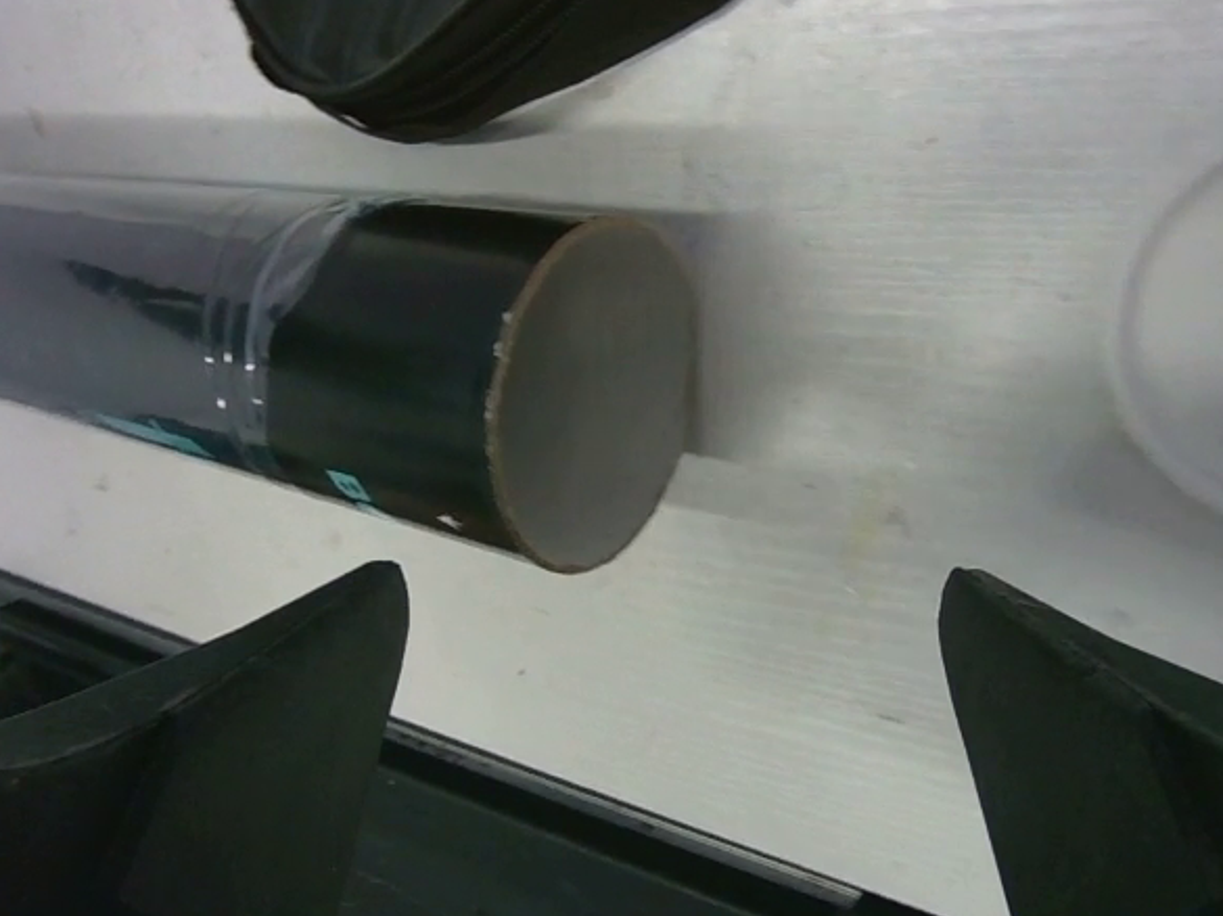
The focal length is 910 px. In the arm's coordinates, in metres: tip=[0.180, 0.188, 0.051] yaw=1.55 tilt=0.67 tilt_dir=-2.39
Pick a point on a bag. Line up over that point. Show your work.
Bag: at (417, 49)
Spot straight below the gripper: (794, 471)
Gap right in the image ≈ -0.076 m
Gap up in the image ≈ 0.081 m
Image right, in the arm's axes = (cos(yaw), sin(yaw)) = (cos(1.55), sin(1.55)) = (0.021, 1.000)
Image up, in the arm's axes = (-sin(yaw), cos(yaw)) = (-1.000, 0.021)
Move = gap right × image right + gap up × image up = -0.076 × (0.021, 1.000) + 0.081 × (-1.000, 0.021) = (-0.083, -0.074) m
New position = tip + move = (0.180, 0.188) + (-0.083, -0.074) = (0.097, 0.114) m
Length of the move = √((-0.083)² + (-0.074)²) = 0.111 m
Lined up before moving (within 0.02 m)? 0.111 ≥ 0.02, so no
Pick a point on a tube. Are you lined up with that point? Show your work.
Tube: at (421, 358)
Spot straight below the gripper: (794, 471)
Gap right in the image ≈ -0.041 m
Gap up in the image ≈ 0.034 m
Image right, in the arm's axes = (cos(yaw), sin(yaw)) = (cos(1.55), sin(1.55)) = (0.021, 1.000)
Image up, in the arm's axes = (-sin(yaw), cos(yaw)) = (-1.000, 0.021)
Move = gap right × image right + gap up × image up = -0.041 × (0.021, 1.000) + 0.034 × (-1.000, 0.021) = (-0.035, -0.040) m
New position = tip + move = (0.180, 0.188) + (-0.035, -0.040) = (0.145, 0.148) m
Length of the move = √((-0.035)² + (-0.040)²) = 0.053 m
Lined up (within 0.02 m)? 0.053 ≥ 0.02, so no
